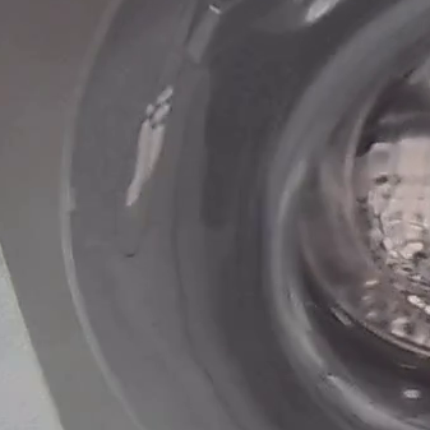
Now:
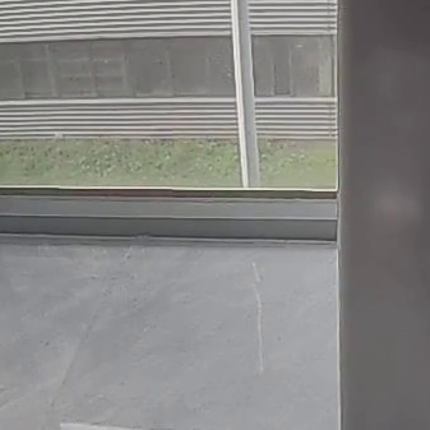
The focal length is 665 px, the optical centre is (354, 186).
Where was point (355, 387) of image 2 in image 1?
[74, 417]
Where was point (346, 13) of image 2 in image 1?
out of view
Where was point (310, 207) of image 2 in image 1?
hidden
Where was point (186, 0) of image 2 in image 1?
hidden
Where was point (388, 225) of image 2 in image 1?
[52, 253]
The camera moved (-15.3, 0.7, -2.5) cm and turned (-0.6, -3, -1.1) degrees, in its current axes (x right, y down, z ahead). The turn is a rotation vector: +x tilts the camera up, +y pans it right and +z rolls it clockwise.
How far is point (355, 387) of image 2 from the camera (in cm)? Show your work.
In image 1: (74, 417)
Lens distortion: too large to triangulate
Depth ~ 40.8 cm
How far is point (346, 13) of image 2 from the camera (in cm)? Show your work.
In image 1: out of view, so can't triangulate
Depth ~ 29.8 cm
